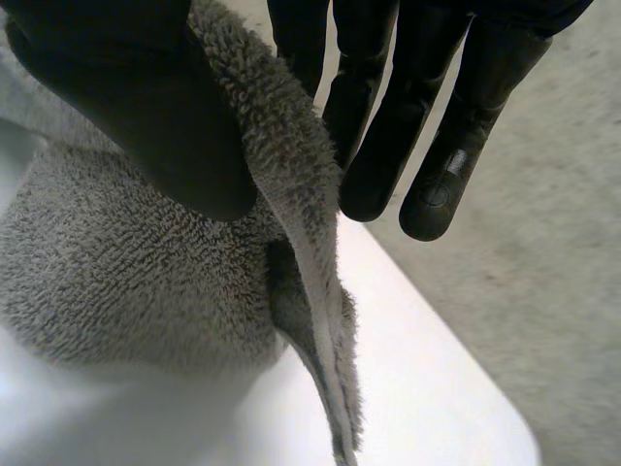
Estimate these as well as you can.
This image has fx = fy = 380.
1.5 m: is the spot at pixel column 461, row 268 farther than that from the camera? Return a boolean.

False

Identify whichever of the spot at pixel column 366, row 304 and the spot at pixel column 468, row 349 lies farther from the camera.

The spot at pixel column 468, row 349.

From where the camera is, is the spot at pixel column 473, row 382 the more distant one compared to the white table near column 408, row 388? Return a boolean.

True

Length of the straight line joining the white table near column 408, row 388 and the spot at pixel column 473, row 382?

Approximately 0.171 m.

